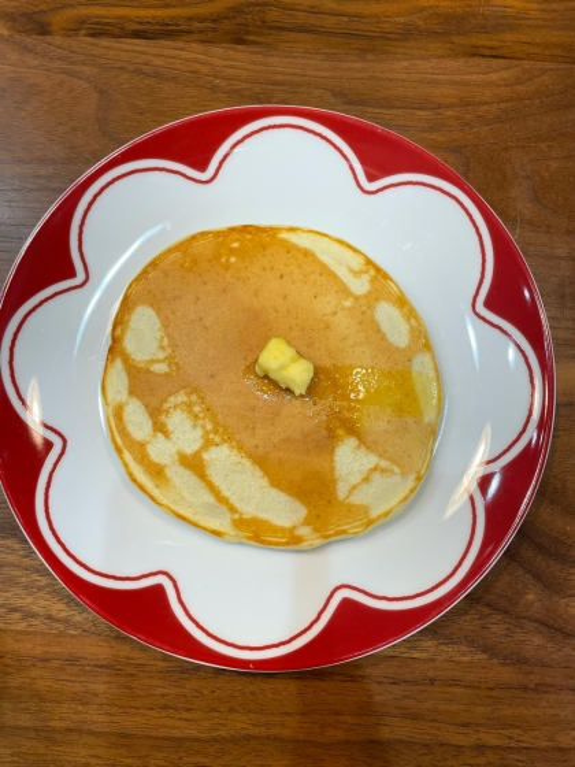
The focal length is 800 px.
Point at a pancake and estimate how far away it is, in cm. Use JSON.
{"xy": [259, 421], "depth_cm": 33.6}
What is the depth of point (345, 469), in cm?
33.7
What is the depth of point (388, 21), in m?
0.36
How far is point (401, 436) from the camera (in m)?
0.34
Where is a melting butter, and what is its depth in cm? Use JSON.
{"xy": [285, 366], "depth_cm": 32.0}
